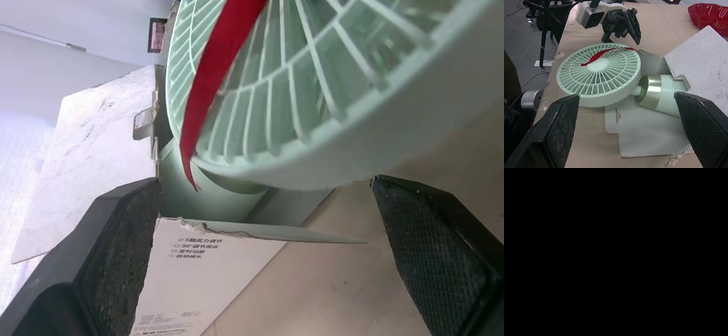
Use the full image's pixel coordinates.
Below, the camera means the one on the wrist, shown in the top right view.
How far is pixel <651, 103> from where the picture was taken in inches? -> 9.5
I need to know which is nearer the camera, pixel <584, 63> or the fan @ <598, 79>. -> fan @ <598, 79>
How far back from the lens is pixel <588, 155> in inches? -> 8.2
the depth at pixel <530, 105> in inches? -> 13.9
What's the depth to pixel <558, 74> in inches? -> 9.1
